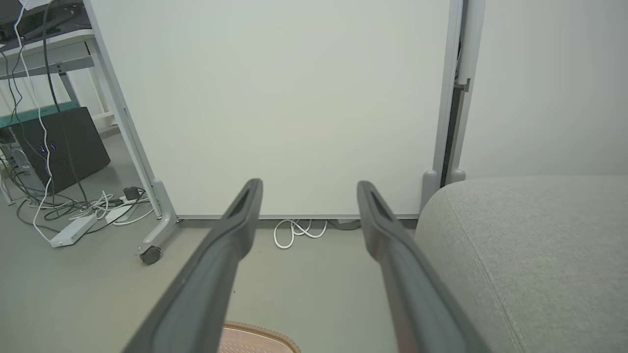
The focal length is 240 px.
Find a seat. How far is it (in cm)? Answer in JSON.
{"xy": [529, 245], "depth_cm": 28.5}
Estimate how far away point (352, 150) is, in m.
0.738
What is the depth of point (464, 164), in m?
0.712
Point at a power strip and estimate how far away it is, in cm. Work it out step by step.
Location: (73, 230)
Endpoints: (55, 247), (95, 213)
Size in the image = sqrt((95 - 55)^2 + (247 - 213)^2) = 52 px
True size: about 21.9 cm
Depth = focal length * true size / size in the image = 240 * 21.9 / 52 = 101.1 cm
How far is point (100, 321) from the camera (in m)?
0.648
